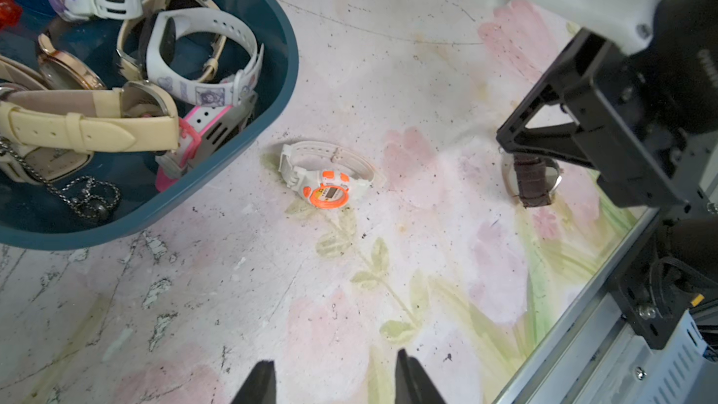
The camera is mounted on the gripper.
From the end effector fingertips to the orange-and-white watch near (328, 187) it is 129 mm.
